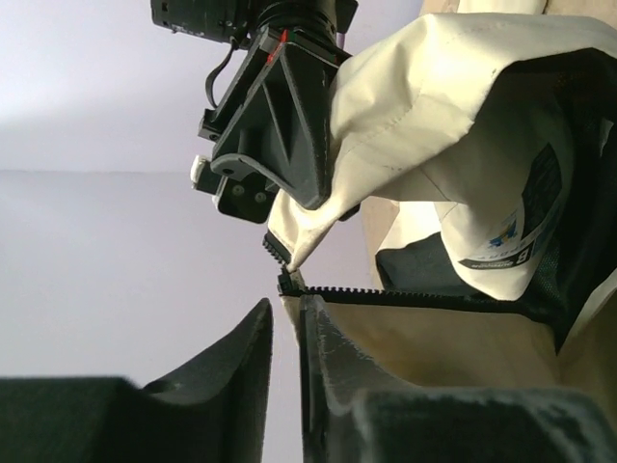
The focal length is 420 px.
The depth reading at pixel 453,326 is 0.19 m.
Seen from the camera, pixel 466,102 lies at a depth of 0.14 m.
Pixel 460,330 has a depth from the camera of 0.19 m.
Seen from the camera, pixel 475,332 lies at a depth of 0.20 m.
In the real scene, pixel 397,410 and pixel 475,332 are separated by 0.18 m, point to point.
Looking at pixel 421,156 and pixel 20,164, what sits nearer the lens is pixel 421,156.
